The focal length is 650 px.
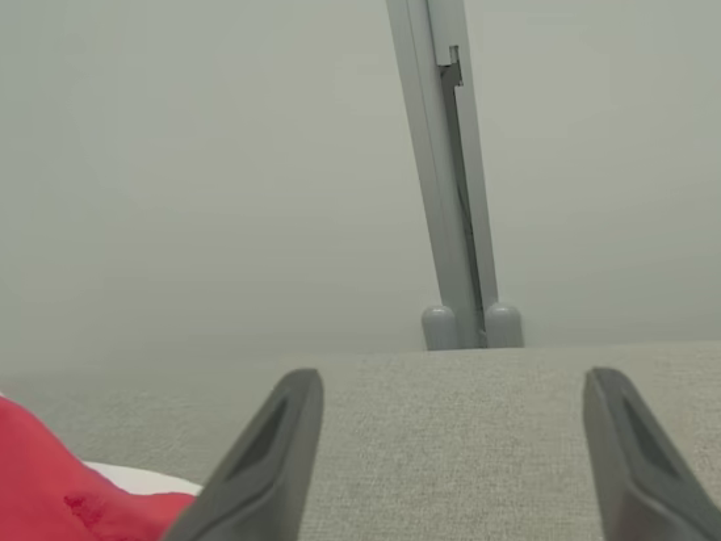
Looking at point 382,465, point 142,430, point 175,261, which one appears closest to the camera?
point 382,465

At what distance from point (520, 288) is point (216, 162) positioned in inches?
13.94

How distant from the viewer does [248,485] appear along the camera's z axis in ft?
0.263

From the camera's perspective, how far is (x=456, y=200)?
0.681 meters

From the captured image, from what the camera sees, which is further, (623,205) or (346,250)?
(346,250)

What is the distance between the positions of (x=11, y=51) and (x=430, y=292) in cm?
50.9

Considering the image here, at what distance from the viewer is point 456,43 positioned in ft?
1.988

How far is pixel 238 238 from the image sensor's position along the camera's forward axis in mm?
766

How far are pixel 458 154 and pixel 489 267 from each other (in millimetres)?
123

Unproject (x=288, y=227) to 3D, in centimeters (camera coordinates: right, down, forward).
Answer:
(-7.9, -4.6, 74.1)

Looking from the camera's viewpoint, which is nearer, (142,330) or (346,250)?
(346,250)

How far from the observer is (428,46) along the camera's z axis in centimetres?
62.1

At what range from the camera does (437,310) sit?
732 millimetres

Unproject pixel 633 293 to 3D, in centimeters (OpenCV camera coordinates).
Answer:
(28.4, 2.3, 65.2)

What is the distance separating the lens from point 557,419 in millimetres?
299

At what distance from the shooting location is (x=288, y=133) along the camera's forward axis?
27.29 inches

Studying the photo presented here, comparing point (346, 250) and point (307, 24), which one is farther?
point (346, 250)

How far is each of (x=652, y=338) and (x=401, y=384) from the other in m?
0.416

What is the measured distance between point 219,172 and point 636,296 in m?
0.463

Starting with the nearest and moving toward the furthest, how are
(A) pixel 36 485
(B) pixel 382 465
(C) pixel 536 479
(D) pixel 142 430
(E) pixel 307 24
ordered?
(A) pixel 36 485 < (C) pixel 536 479 < (B) pixel 382 465 < (D) pixel 142 430 < (E) pixel 307 24

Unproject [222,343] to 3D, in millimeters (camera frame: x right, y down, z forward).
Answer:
(-173, 93, 840)

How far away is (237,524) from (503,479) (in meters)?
0.211

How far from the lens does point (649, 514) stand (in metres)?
0.075
